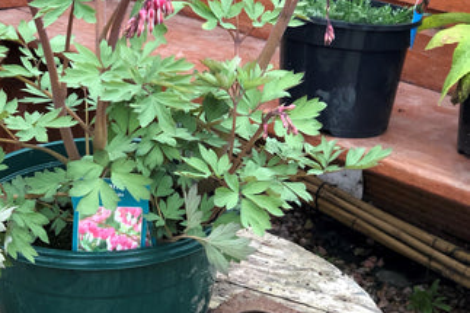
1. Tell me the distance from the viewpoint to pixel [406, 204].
3.06 meters
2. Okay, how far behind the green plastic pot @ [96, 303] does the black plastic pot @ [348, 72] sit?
0.73 meters
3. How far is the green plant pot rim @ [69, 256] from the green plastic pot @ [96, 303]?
0.07 meters
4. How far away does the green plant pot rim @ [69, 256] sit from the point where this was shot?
1.64 meters
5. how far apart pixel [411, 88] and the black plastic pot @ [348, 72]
0.36 meters
